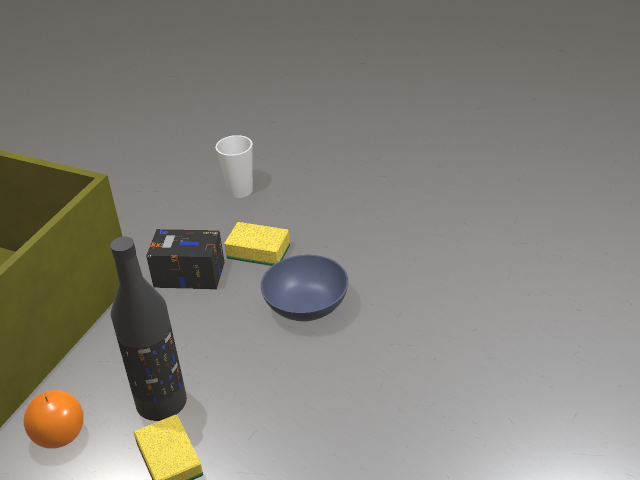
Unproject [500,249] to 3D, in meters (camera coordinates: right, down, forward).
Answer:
(0.311, 0.016, 1.624)

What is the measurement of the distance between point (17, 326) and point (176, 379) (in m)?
0.24

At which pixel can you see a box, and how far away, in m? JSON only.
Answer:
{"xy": [186, 259], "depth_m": 1.553}

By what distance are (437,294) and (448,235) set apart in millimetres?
157

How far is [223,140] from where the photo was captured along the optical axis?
1765mm

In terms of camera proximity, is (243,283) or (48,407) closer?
(48,407)

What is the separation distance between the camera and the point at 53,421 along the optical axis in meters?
1.30

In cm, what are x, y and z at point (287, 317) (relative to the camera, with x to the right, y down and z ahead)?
(-5.1, 12.2, 148.0)

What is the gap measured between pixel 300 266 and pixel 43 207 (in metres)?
0.44

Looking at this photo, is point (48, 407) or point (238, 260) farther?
point (238, 260)

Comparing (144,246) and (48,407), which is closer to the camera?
(48,407)

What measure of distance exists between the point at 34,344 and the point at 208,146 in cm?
66.5

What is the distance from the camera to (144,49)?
90.61 inches

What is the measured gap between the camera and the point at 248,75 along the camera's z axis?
2166 mm

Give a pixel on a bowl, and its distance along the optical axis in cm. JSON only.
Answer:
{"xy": [304, 287], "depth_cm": 157.1}

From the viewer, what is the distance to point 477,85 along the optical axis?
6.776 feet

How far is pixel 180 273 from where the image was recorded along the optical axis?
5.165ft

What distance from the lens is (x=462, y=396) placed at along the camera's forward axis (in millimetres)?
1370

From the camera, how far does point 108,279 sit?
61.10 inches
